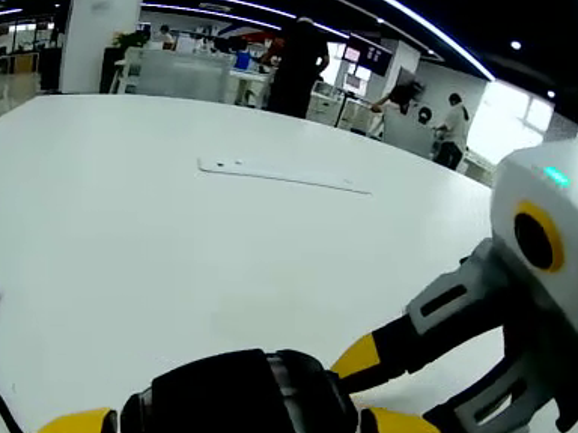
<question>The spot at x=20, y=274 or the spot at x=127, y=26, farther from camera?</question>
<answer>I'd go with the spot at x=127, y=26.</answer>
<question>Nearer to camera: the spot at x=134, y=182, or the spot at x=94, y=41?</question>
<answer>The spot at x=134, y=182 is closer to the camera.</answer>
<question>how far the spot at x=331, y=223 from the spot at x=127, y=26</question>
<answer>Somewhere around 578.5 cm.</answer>
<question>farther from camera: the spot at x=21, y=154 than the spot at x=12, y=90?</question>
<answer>no</answer>
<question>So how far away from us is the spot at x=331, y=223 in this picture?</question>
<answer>It's about 39.9 cm away.</answer>
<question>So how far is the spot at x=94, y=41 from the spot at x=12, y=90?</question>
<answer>I get 156.7 cm.</answer>
